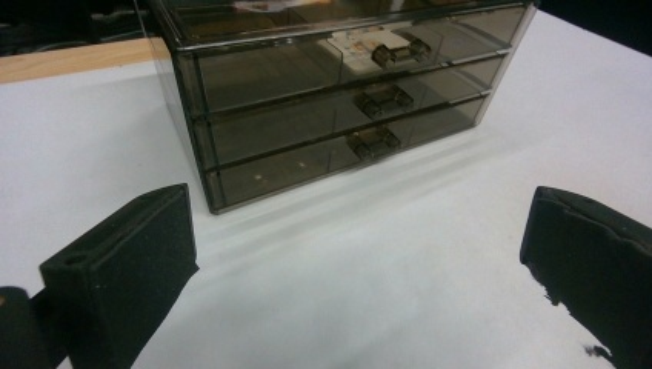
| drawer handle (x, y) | (372, 142) |
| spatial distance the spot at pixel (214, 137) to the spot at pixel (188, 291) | 8.0 cm |
